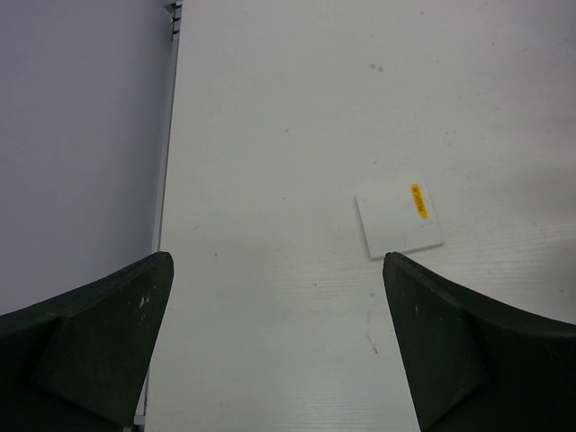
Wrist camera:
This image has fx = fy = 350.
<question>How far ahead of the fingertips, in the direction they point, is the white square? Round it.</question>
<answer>approximately 16 centimeters</answer>
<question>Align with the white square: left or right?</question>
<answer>right</answer>
